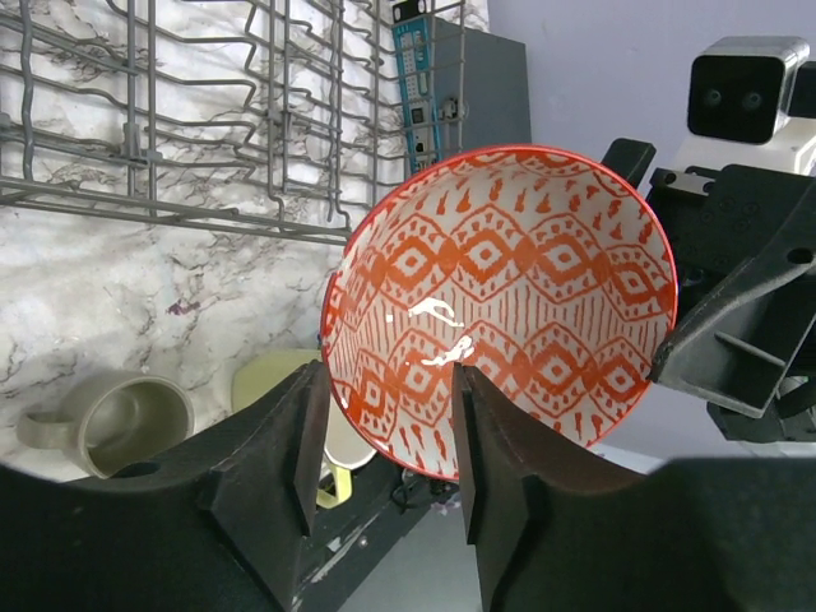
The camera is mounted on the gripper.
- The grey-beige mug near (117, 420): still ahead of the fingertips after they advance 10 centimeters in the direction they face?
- Nope.
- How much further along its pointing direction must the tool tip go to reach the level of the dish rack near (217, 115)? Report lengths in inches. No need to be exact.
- 11 inches.
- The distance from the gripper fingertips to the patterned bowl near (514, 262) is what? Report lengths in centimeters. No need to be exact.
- 8 centimeters.
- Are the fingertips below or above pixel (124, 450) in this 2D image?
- Above.
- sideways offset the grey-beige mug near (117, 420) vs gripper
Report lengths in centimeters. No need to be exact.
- Left: 19 centimeters.
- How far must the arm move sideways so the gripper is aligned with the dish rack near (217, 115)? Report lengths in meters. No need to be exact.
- Left: 0.14 meters.
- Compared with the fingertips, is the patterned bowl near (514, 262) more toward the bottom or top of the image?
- Top.
